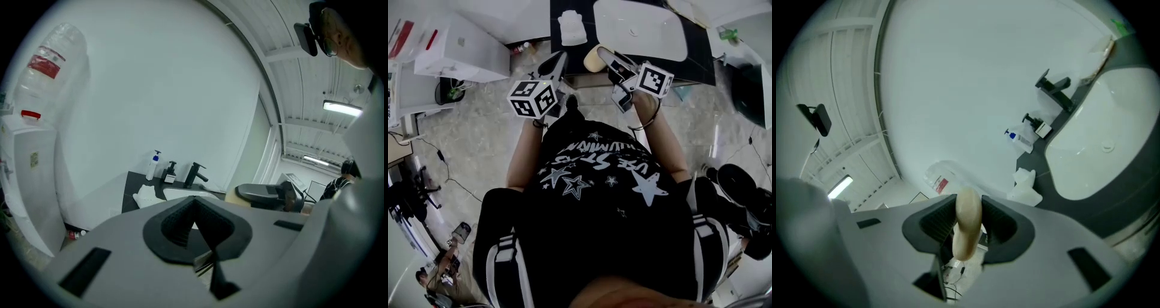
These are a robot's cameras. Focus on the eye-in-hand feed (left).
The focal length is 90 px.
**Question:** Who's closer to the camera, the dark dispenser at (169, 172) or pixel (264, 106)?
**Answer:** the dark dispenser at (169, 172)

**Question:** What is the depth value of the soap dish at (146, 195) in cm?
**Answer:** 25.4 centimeters

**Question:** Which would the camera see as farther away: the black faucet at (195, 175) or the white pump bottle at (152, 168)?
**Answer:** the black faucet

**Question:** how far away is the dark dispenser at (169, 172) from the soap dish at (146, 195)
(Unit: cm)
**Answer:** 30.0 centimeters

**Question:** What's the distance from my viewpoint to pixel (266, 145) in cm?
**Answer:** 206.9 centimeters

